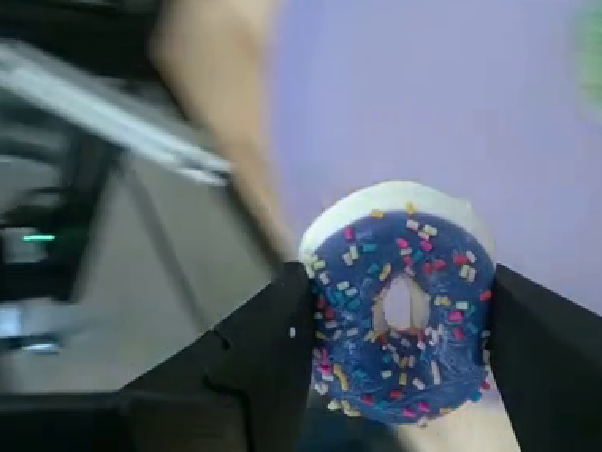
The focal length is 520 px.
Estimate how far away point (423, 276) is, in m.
0.096
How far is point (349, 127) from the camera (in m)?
0.204
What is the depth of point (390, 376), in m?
0.099
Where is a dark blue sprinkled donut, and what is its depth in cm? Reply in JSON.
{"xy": [398, 376], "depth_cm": 9.9}
